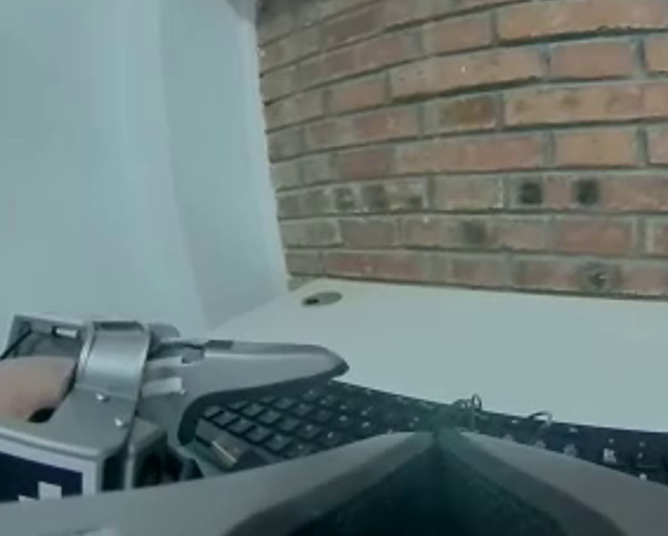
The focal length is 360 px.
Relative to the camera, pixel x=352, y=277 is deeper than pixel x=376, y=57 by 14.2 cm.
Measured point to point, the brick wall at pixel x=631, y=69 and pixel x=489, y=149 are 20.7 cm apart.
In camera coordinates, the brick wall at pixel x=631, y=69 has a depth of 28.5 cm.
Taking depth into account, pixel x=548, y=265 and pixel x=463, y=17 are 36.2 cm apart.
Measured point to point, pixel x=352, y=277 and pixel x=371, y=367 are 28.6 cm apart.
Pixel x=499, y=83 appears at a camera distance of 39.5 cm.
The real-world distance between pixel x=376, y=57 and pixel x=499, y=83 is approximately 19.9 cm.
